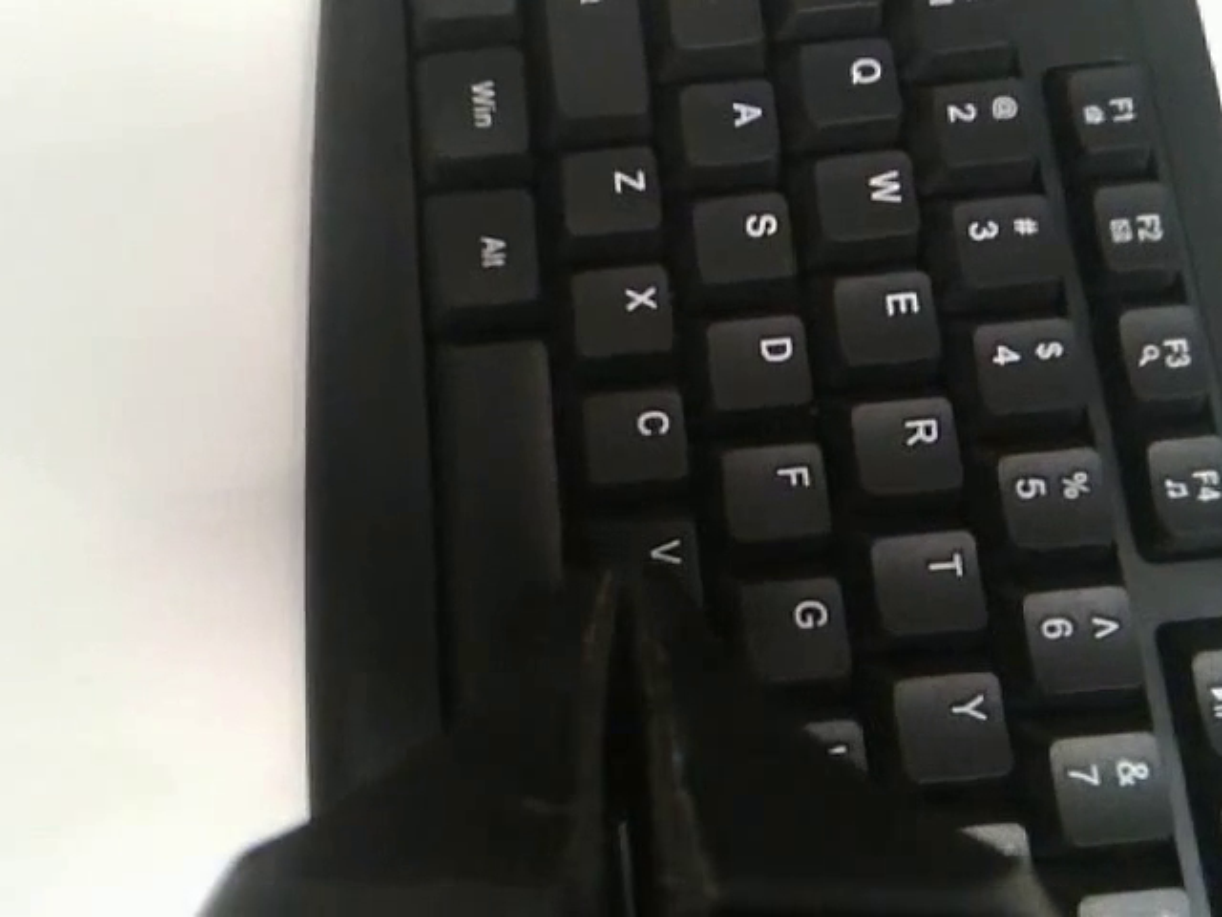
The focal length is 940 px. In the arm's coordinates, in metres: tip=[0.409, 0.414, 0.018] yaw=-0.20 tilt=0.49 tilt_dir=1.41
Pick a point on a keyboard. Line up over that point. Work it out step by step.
Keyboard: at (799, 306)
Going straight down, the gripper lands at: (621, 678)
Error right in the image ≈ 0.025 m
Error up in the image ≈ 0.053 m
Image right, in the arm's axes = (cos(yaw), sin(yaw)) = (cos(-0.20), sin(-0.20)) = (0.980, -0.199)
Image up, in the arm's axes = (-sin(yaw), cos(yaw)) = (0.199, 0.980)
Move = error right × image right + error up × image up = 0.025 × (0.980, -0.199) + 0.053 × (0.199, 0.980) = (0.035, 0.047) m
Goal = tip + move = (0.409, 0.414) + (0.035, 0.047) = (0.444, 0.461) m
Length of the move = √(0.035² + 0.047²) = 0.059 m
Lined up already (within 0.02 m)? 0.059 ≥ 0.02, so no
